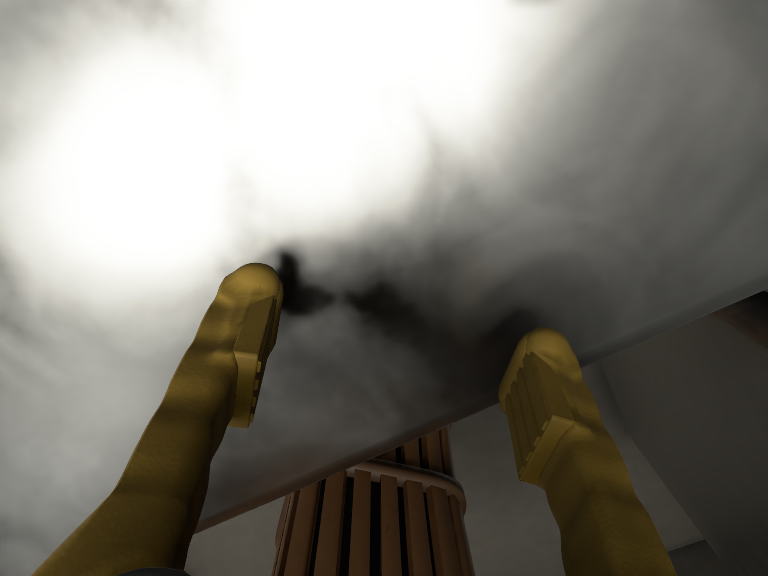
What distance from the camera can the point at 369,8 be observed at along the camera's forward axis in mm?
115

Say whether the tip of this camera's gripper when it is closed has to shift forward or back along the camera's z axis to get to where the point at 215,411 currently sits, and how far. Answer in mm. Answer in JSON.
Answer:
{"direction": "back", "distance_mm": 52}

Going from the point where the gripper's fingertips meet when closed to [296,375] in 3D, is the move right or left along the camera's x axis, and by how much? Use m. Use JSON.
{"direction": "left", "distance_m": 0.036}

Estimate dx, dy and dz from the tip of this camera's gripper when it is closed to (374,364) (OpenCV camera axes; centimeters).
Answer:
(-0.7, 1.2, 2.5)

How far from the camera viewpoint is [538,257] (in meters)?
0.144

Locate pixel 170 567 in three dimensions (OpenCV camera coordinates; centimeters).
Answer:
(-2.8, 3.7, 5.8)

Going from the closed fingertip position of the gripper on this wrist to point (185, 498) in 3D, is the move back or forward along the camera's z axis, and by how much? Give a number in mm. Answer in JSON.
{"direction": "back", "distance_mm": 70}

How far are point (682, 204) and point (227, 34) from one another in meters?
0.143

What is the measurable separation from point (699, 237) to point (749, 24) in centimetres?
6.0

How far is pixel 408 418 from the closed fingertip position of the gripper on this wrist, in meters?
0.050

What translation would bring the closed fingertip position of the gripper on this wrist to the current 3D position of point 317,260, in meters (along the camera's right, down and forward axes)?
(-0.026, -0.025, 0.008)

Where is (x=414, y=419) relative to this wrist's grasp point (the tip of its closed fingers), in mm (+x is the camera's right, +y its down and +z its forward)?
(8, 35, 35)

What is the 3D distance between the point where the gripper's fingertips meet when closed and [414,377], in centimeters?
3.3

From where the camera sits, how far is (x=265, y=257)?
0.468 feet

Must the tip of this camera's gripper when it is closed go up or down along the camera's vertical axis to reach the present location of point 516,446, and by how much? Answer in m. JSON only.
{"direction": "down", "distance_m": 0.026}

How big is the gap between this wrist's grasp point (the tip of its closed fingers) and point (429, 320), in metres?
0.022

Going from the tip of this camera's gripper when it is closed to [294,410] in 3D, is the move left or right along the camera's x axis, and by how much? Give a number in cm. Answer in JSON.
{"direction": "left", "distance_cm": 3.8}

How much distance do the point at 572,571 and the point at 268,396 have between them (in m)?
0.115

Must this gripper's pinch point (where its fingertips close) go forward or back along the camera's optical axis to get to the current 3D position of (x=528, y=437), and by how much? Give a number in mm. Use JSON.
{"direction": "back", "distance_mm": 25}

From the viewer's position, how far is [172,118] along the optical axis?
0.125m
